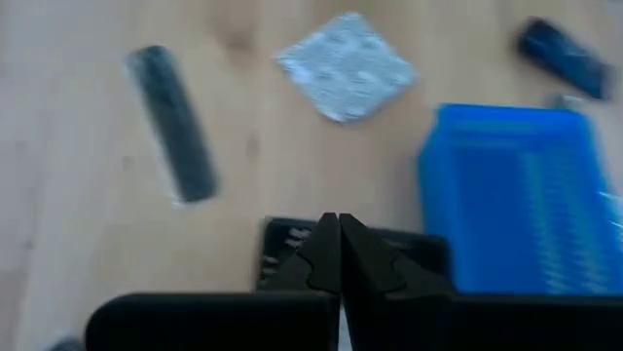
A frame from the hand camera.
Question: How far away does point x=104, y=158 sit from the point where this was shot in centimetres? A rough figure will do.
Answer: 22cm.

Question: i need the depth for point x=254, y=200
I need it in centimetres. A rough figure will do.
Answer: 23cm.

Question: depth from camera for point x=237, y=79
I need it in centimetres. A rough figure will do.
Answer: 25cm.

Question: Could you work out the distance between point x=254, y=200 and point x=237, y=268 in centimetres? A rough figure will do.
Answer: 5cm.

